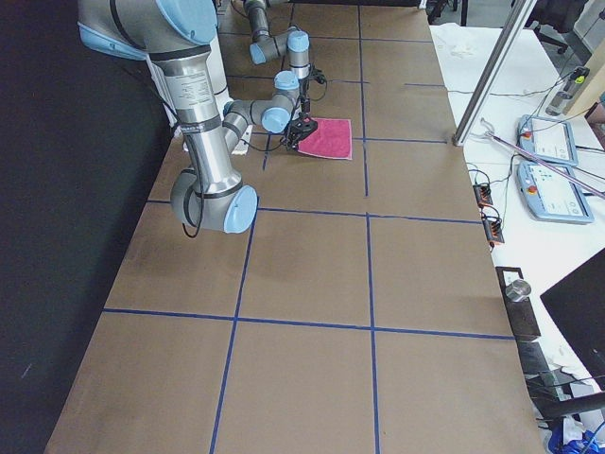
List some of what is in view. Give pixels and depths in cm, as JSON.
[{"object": "silver metal cup", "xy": [519, 289], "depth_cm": 108.6}, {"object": "long grabber stick tool", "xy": [492, 132], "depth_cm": 161.8}, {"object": "aluminium frame post", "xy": [521, 15], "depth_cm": 101.5}, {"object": "black computer monitor", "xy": [578, 301], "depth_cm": 87.9}, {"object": "black office chair", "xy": [550, 18], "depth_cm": 300.5}]
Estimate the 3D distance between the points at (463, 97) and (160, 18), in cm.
162.0
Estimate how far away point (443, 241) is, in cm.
117.7
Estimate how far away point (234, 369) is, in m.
0.940
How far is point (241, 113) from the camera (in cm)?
108.2
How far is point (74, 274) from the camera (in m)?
1.037
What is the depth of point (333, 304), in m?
1.049
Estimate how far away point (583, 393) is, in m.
0.975
